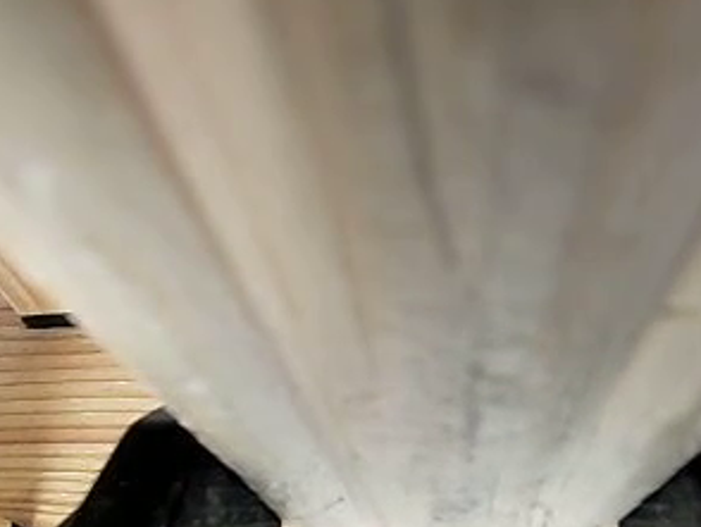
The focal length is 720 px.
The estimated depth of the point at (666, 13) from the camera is 3.5 cm.
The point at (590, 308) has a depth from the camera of 5.0 cm.
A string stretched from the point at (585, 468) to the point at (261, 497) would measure 3.6 cm.
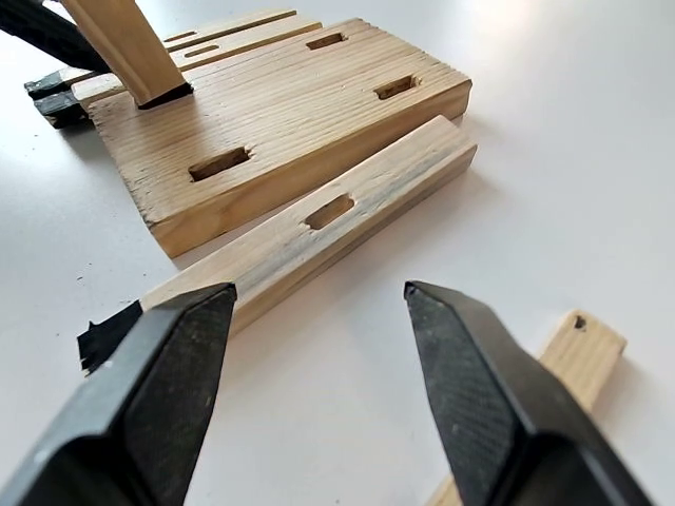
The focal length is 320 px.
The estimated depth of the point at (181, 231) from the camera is 15.7 cm.
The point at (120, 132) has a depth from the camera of 18.7 cm.
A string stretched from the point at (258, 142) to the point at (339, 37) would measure 13.4 cm.
